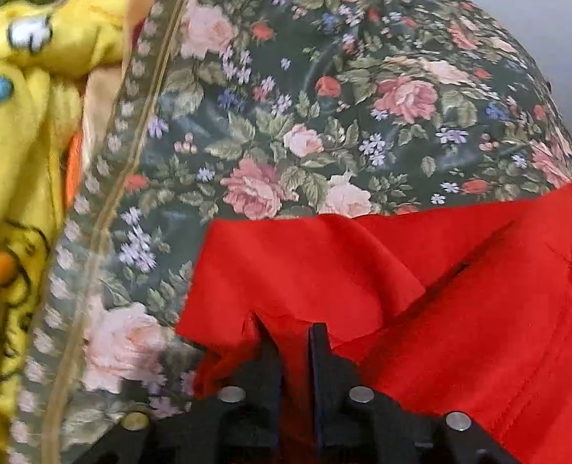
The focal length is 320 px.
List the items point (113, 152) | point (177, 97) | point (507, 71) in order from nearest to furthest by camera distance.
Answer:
point (113, 152) < point (177, 97) < point (507, 71)

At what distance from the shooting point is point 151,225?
0.622 feet

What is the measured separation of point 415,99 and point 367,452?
0.932 ft

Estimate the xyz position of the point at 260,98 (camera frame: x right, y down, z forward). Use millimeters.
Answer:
(-23, -121, 265)

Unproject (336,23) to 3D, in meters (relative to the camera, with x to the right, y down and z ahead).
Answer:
(0.050, -0.220, 0.274)

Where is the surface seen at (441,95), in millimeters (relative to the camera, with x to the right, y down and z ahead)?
(147, -134, 254)

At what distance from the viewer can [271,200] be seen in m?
0.228

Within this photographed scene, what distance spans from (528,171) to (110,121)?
342 mm

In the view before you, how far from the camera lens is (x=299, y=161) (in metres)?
0.252

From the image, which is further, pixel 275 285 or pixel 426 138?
pixel 426 138

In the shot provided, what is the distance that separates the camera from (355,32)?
0.932ft

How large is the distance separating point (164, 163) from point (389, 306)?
0.190 metres

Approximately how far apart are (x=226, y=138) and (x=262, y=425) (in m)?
0.228

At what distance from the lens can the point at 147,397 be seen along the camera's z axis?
0.132m

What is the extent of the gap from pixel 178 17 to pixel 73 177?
0.156 meters

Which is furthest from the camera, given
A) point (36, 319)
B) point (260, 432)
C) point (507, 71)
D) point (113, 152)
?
point (507, 71)

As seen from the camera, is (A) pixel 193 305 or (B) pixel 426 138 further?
(B) pixel 426 138

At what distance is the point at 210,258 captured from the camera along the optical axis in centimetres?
15.2

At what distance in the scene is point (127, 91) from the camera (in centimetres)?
22.1

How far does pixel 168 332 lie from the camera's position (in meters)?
0.156

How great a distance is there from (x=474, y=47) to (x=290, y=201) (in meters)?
0.357

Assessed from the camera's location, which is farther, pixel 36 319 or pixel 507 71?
pixel 507 71

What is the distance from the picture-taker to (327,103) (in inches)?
10.92
